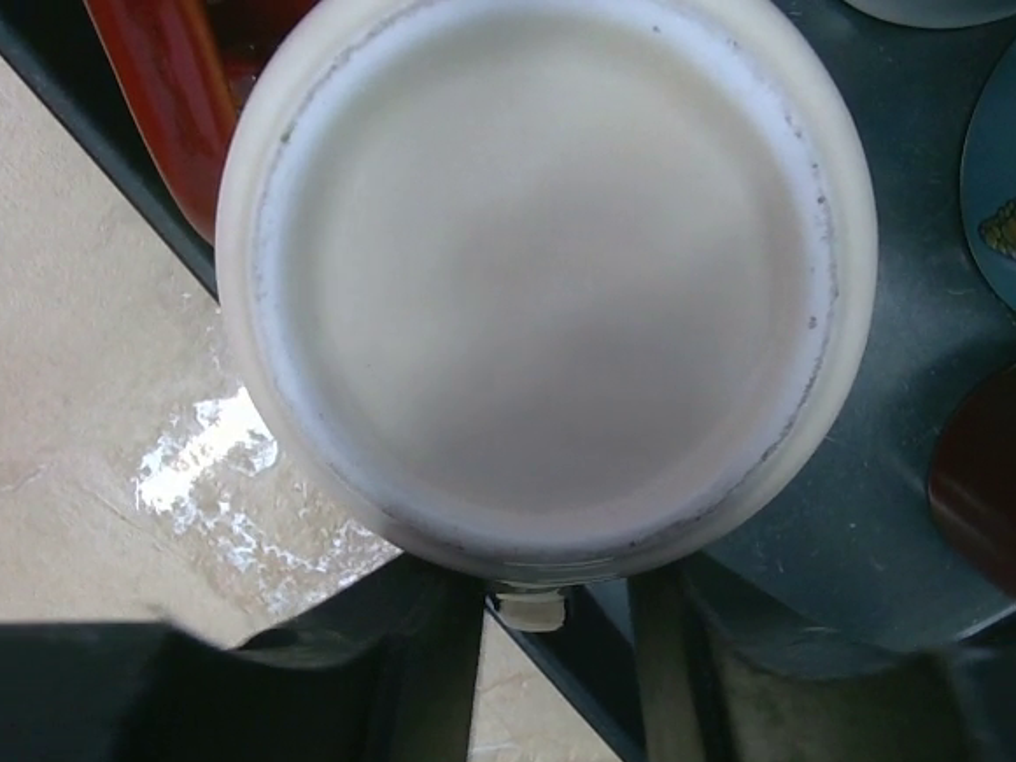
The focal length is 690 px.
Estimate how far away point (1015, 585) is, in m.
0.161
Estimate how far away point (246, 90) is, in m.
0.106
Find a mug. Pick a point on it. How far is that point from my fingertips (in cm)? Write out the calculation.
Where the fingertips would meet: pixel (557, 514), depth ≈ 14.9 cm
Mug: pixel (547, 246), depth ≈ 8.3 cm
Ahead = object depth - fingertip depth = 8.3 - 14.9 = -6.6 cm
Right of the fingertips ≈ -0.1 cm
Down from the fingertips ≈ -4.0 cm
Total distance = √(ahead² + right² + down²) = √((-6.6)² + (-0.1)² + (-4.0)²) = 7.7 cm
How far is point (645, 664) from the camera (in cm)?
11.9
